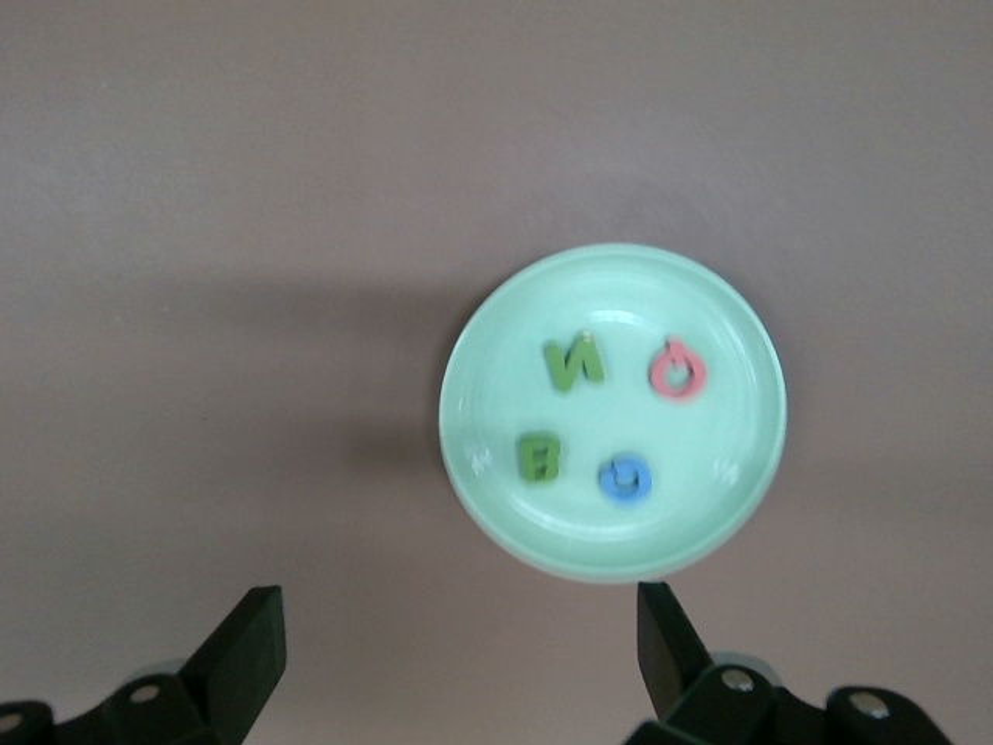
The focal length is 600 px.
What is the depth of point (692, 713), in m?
0.095
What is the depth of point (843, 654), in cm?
38.9
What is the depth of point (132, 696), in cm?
10.1
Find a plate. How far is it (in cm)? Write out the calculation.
Position in the image: (612, 412)
Opposite edges: (439, 412), (785, 412)
Size in the image = 785 - 439 = 346 px
True size ≈ 20.1 cm
Distance = focal length · true size / size in the image = 600 · 20.1 / 346 = 34.9 cm
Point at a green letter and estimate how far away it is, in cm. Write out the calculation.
Position in the image: (563, 365)
Opposite edges: (549, 369), (597, 355)
Size in the image = √((597 - 549)² + (369 - 355)²) = 50 px
True size ≈ 2.9 cm
Distance = focal length · true size / size in the image = 600 · 2.9 / 50 = 34.8 cm
